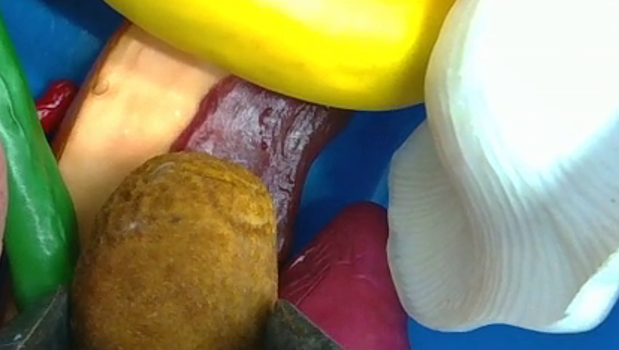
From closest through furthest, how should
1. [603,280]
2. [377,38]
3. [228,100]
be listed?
[603,280] → [377,38] → [228,100]

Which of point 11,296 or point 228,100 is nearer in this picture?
point 11,296

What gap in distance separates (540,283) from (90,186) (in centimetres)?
10.5

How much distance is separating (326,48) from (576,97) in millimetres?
50

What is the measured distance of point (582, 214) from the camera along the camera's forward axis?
5.28 inches

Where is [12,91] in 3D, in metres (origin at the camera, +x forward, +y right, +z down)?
(0.138, -0.067, -0.019)

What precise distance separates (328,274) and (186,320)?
5.4 centimetres

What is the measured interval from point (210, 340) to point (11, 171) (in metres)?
0.059

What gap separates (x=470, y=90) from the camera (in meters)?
0.143

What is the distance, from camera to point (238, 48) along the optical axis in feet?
0.481

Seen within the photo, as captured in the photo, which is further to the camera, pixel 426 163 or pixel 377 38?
pixel 426 163

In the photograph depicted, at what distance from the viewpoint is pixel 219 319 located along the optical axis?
0.126 meters

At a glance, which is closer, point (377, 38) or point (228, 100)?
point (377, 38)

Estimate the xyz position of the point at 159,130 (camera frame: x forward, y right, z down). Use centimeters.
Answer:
(16.9, -4.0, -1.2)

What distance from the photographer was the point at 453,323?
151 mm

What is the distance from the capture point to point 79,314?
12.8 cm

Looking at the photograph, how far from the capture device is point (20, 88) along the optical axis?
140 mm

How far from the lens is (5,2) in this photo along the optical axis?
173 mm

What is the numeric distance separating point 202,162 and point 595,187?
78 millimetres

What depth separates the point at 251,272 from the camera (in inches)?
5.21

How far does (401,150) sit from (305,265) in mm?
45

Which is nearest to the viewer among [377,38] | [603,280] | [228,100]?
[603,280]

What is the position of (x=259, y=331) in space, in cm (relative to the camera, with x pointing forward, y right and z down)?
(13.4, -1.1, 3.3)
